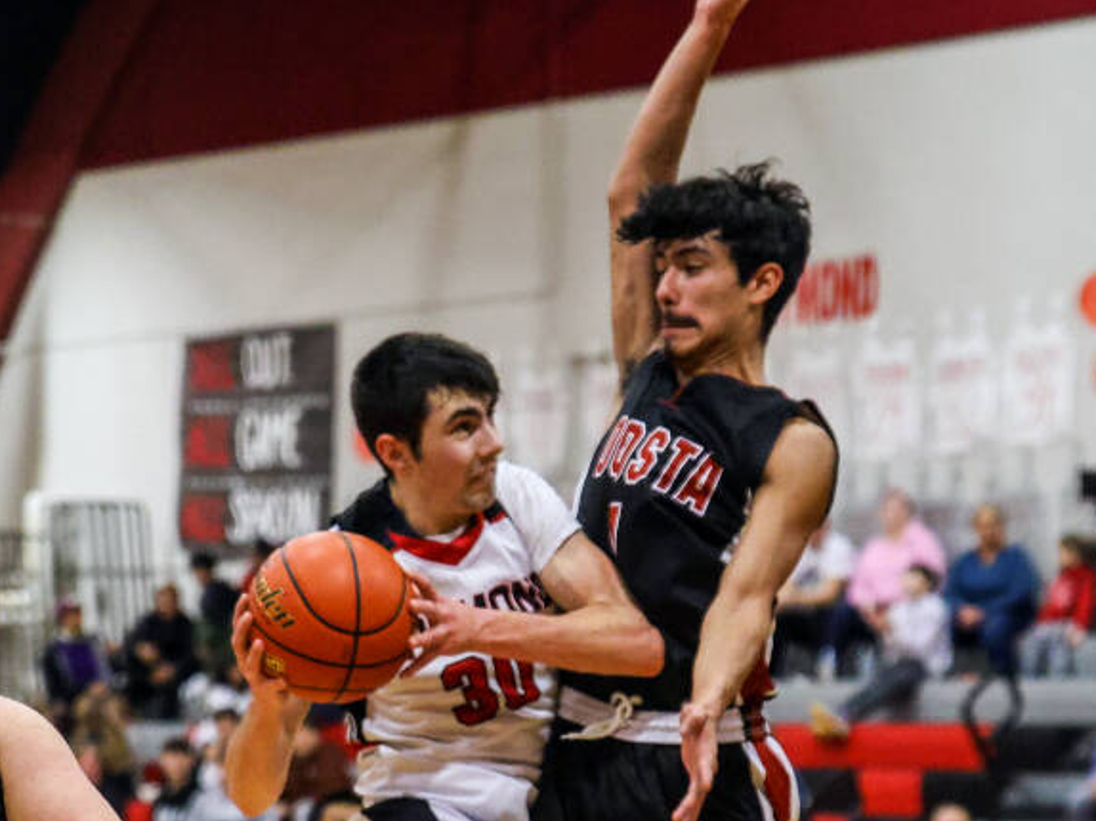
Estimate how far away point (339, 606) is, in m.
3.889
